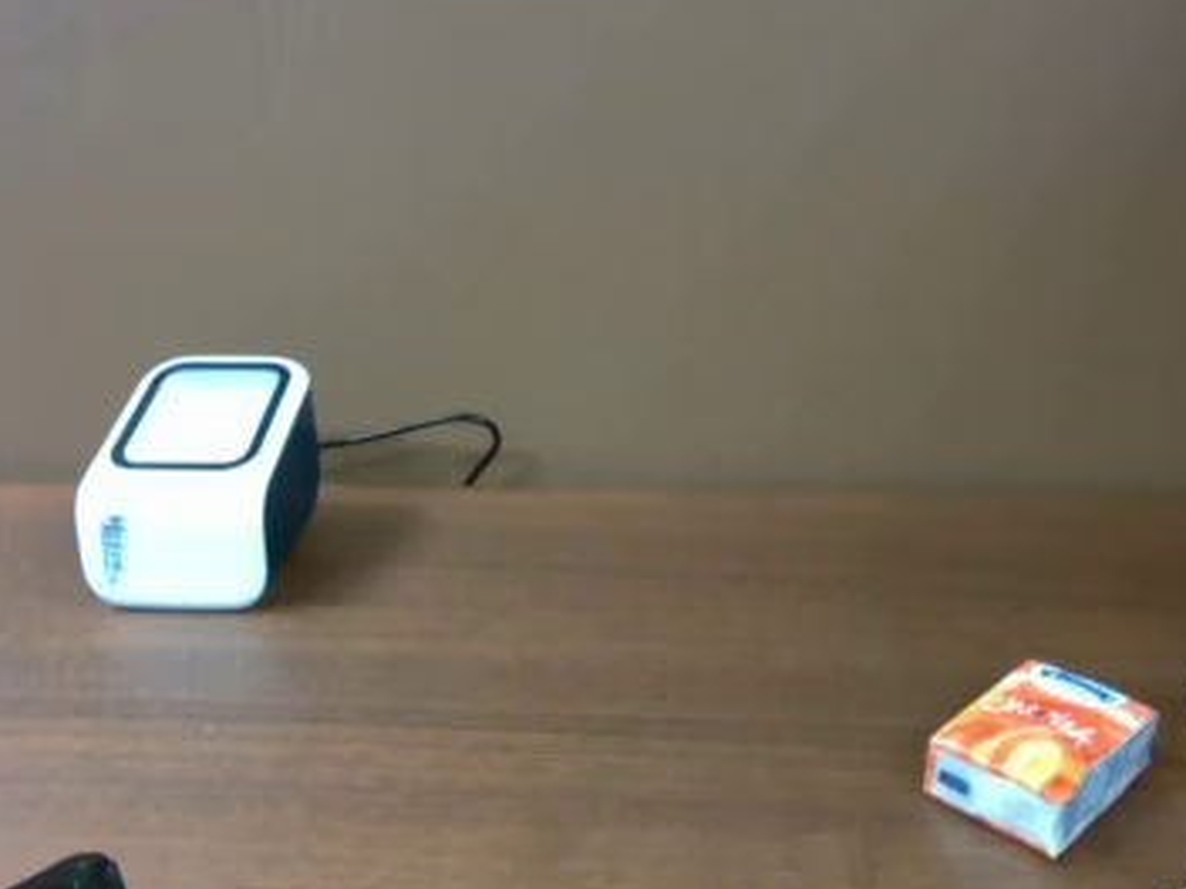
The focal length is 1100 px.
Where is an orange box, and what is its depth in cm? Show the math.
Pixel: (1039, 752)
Endpoints: (963, 713), (1119, 791)
Span in pixels = √((1119 - 963)² + (791 - 713)²) = 174 px
Real span ≈ 5.8 cm
Distance from the camera = focal length × real span / span in pixels = 1100 × 5.8 / 174 = 36.7 cm
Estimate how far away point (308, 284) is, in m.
0.606
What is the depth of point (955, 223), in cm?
57.8
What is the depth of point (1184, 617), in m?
0.506
